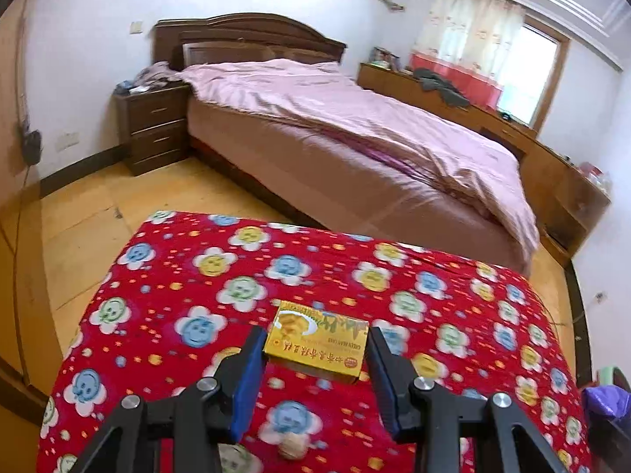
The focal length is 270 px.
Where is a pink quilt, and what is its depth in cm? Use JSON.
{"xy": [366, 119], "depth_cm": 95.5}
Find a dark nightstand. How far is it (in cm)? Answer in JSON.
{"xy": [156, 128], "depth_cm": 122.7}
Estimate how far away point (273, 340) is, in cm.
10.7
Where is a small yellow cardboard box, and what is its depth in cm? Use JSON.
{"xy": [318, 341], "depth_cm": 10.8}
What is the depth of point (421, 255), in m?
0.33
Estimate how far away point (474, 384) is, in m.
0.20
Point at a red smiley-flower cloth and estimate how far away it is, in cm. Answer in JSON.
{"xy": [218, 290], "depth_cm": 22.9}
